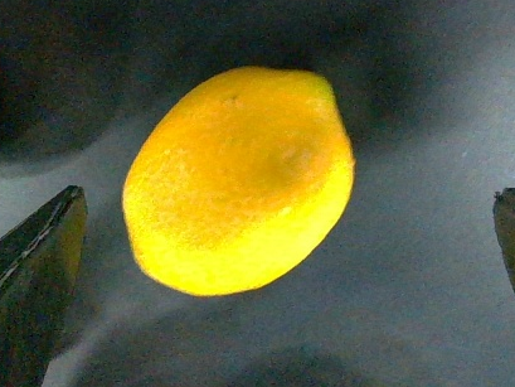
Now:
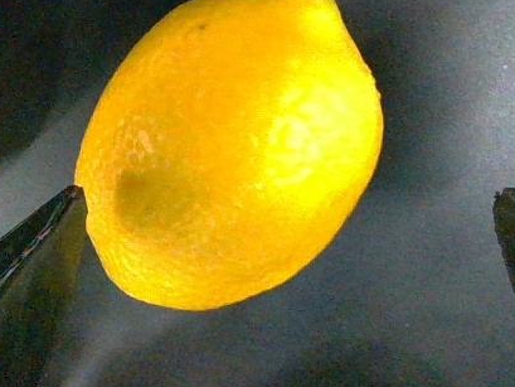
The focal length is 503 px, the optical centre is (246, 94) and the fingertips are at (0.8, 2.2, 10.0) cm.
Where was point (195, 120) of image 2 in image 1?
[219, 161]
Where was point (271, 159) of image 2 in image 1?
[265, 196]
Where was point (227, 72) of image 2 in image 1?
[246, 132]
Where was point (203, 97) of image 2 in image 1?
[226, 147]
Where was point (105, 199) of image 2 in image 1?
[149, 202]
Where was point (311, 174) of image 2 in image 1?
[291, 211]
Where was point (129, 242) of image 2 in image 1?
[155, 237]
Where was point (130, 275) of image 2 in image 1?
[152, 260]
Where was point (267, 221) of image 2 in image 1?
[256, 238]
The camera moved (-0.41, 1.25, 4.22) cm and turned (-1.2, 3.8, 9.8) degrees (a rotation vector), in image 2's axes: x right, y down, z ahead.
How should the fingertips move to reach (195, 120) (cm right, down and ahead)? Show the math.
In image 1: (219, 161)
Lens distortion: small
Without the rotation = (219, 161) rotated by (1.2, -3.8, -9.8) degrees = (197, 157)
Disparity in y = 157 - 120 = 37 px
Pixels from centre = 157 - 94 = 63 px
Depth = (focal length * move down - pixels from centre * move ahead) / disparity = (503 * 1.25 - 63 * 4.22) / 37 = (628.75 - 265.86) / 37 = 362.89 / 37 = 9.8 cm
Right of the camera = (x - centre x) * depth / focal length = (195 - 246) * 9.8 / 503 = -1.0 cm
Down from the camera = (y - centre y) * depth / focal length = (120 - 94) * 9.8 / 503 = 0.5 cm
From the fingertips = (right, down, depth) - fingertips = (-1.0, 0.5, 9.8) - (0.8, 2.2, 10.0) = (-1.8, -1.7, -0.2) cm
Is that point where the fingertips would close? maybe
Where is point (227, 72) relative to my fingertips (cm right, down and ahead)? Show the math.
In image 1: (246, 132)
Lens distortion: small
Without the rotation = (246, 132) rotated by (1.2, -3.8, -9.8) degrees = (218, 124)
Disparity in y = 124 - 72 = 52 px
Pixels from centre = 124 - 94 = 30 px
Depth = (focal length * move down - pixels from centre * move ahead) / disparity = (503 * 1.25 - 30 * 4.22) / 52 = (628.75 - 126.6) / 52 = 502.15 / 52 = 9.7 cm
Right of the camera = (x - centre x) * depth / focal length = (227 - 246) * 9.7 / 503 = -0.4 cm
Down from the camera = (y - centre y) * depth / focal length = (72 - 94) * 9.7 / 503 = -0.4 cm
From the fingertips = (right, down, depth) - fingertips = (-0.4, -0.4, 9.7) - (0.8, 2.2, 10.0) = (-1.2, -2.6, -0.3) cm
Is that point where the fingertips would close? no
